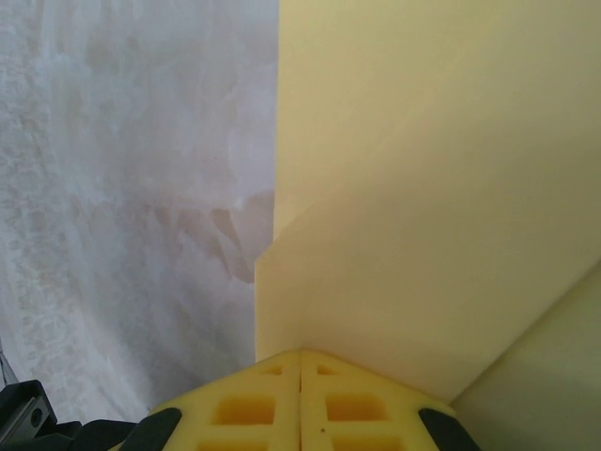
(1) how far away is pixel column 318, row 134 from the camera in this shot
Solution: The depth is 3.1 inches.
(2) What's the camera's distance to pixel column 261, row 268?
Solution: It's roughly 3.9 inches from the lens.
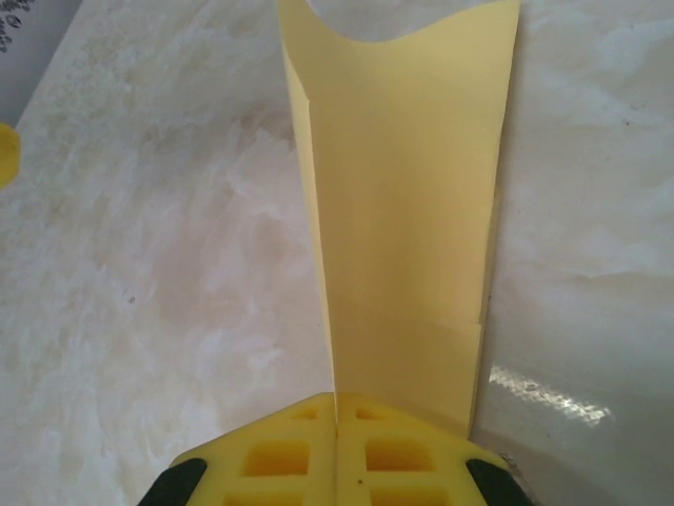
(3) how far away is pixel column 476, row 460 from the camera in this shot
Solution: The depth is 2.6 inches.
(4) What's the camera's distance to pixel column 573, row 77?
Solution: It's roughly 4.3 inches from the lens.
